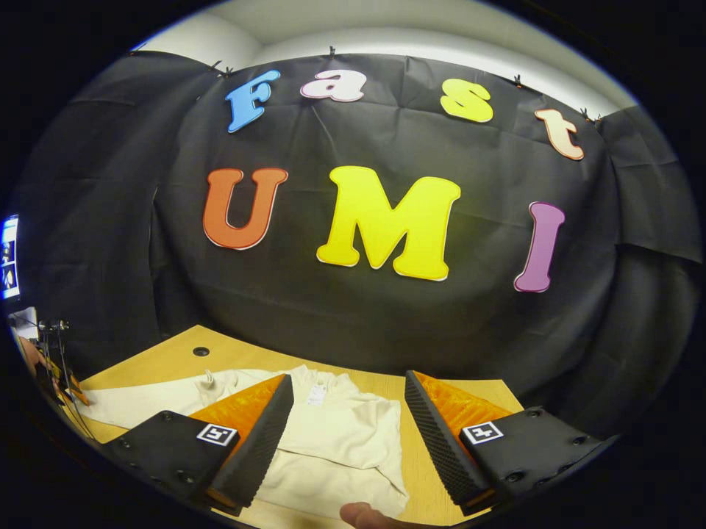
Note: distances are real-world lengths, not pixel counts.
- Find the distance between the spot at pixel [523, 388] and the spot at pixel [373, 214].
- 896 mm
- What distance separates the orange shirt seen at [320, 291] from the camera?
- I don't see the orange shirt anywhere in the frame.
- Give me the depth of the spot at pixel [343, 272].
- 641 mm
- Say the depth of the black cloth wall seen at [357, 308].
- 646 mm
